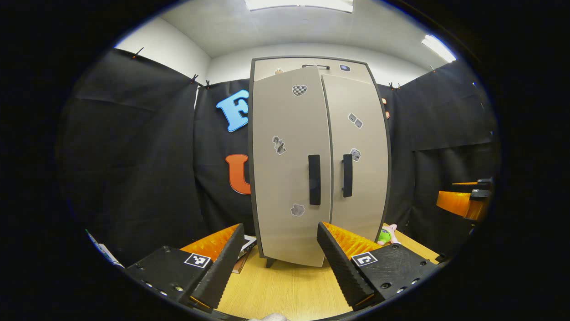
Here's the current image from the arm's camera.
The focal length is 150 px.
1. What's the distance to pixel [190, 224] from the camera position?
0.713 metres
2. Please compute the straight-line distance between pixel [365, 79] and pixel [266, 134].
0.476 metres
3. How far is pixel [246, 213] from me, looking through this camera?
0.888 metres
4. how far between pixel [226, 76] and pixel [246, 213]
1.427 metres
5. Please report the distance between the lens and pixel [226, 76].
1.150 metres
